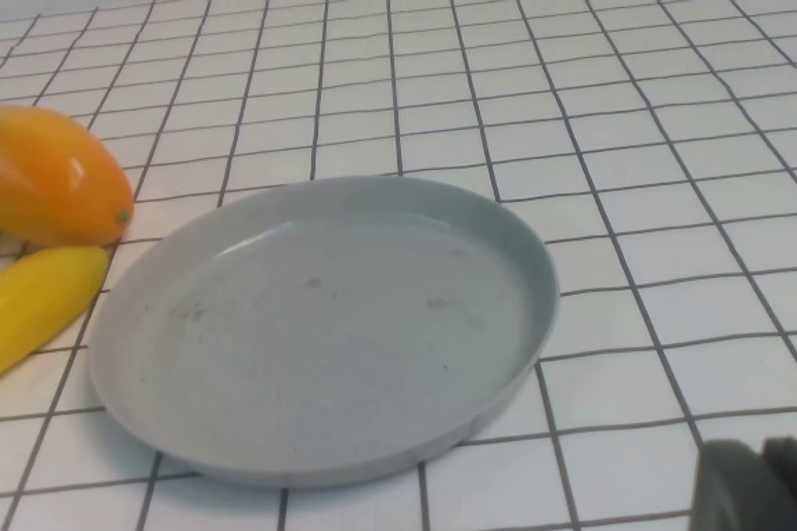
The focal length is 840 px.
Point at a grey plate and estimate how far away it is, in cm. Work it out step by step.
Location: (325, 325)
Edges: (90, 370), (558, 296)
Size in the image = sqrt((558 - 90)**2 + (370 - 296)**2) = 474 px
Real size ~ 18.9 cm
Distance = focal length * real size / size in the image = 840 * 18.9 / 474 = 33.5 cm
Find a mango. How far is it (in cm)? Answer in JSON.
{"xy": [56, 172], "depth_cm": 38.5}
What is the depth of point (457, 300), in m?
0.364
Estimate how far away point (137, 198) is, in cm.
45.4
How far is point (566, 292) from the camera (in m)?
0.367
